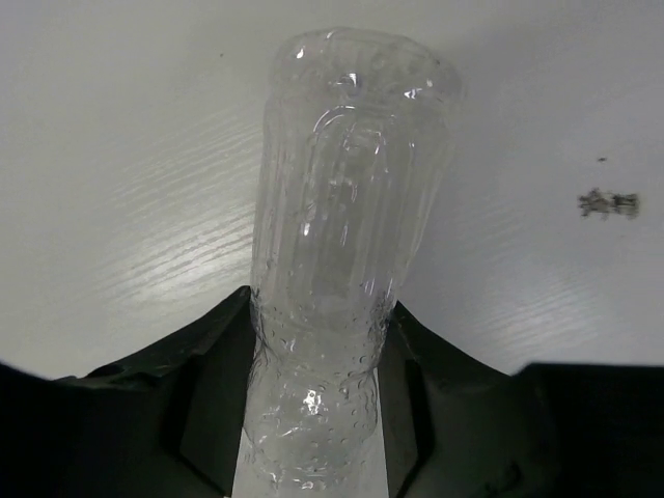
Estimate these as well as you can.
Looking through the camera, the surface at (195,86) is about 18.4 centimeters away.
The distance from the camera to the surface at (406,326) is 10.3 centimeters.
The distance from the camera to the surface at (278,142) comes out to 17.6 centimeters.
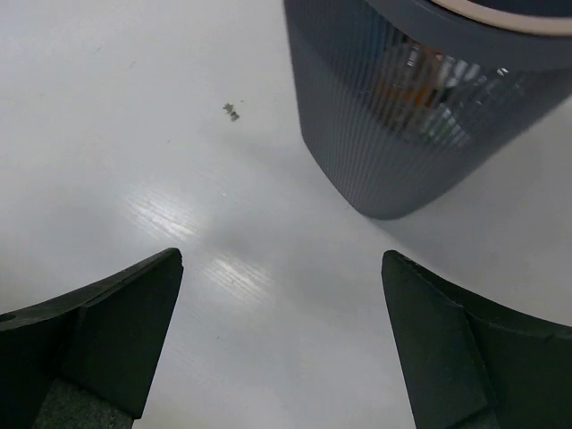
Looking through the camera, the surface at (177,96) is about 49.0 centimeters away.
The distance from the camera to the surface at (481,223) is 41.7 centimeters.
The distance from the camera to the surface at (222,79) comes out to 49.7 centimeters.
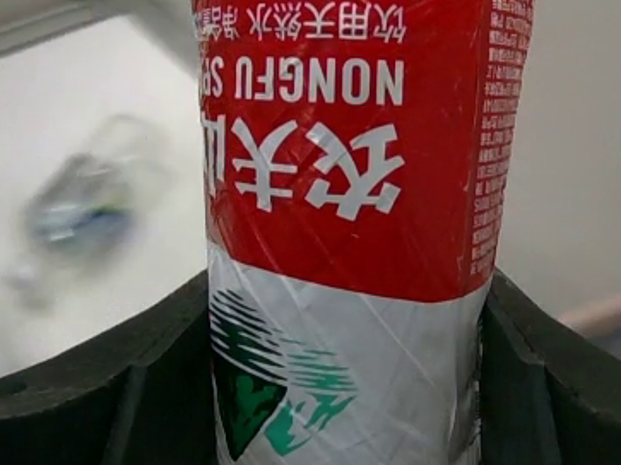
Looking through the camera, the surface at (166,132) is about 76.3 centimeters away.
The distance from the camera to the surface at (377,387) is 9.7 centimeters.
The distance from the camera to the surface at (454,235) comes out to 9.6 centimeters.
